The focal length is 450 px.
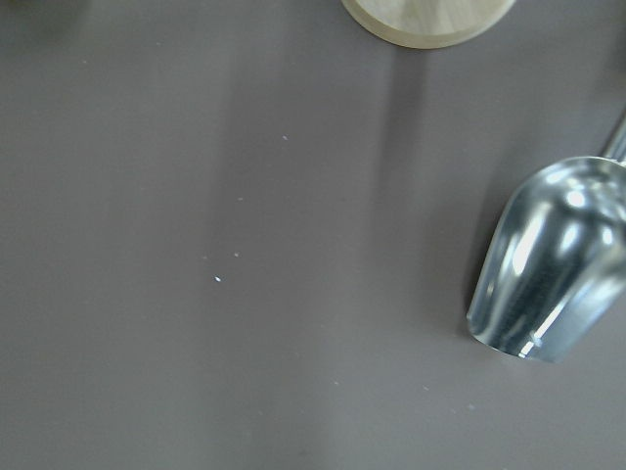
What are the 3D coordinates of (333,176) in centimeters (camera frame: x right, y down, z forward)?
(1.4, -4.3, 34.3)

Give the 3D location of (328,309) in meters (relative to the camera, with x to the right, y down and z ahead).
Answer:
(0.011, 0.058, 0.342)

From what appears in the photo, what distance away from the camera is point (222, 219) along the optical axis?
346mm

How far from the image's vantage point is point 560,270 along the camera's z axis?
303 millimetres

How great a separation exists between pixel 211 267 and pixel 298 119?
0.131m

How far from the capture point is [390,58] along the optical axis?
34.2 cm

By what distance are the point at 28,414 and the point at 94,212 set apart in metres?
0.165

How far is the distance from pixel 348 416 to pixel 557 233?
19.7cm

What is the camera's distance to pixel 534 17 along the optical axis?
0.337m

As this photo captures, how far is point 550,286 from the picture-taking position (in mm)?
305

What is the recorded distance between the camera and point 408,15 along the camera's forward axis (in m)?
0.335

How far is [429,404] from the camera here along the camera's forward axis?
13.33 inches

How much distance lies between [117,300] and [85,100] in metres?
0.157

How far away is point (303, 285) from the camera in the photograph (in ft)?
1.126

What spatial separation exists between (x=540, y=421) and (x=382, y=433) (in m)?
0.117

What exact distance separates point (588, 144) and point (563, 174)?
0.069 m

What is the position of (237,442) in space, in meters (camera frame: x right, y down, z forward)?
(-0.059, 0.158, 0.344)

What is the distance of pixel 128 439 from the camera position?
1.137 ft
